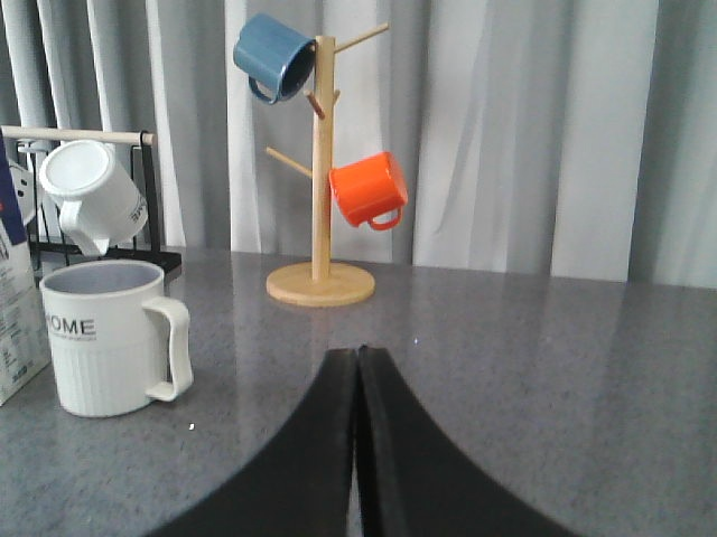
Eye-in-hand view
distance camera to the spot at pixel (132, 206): 24.5 inches
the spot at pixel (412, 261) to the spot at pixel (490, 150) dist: 7.4 inches
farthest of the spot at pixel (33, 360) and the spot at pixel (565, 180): the spot at pixel (565, 180)
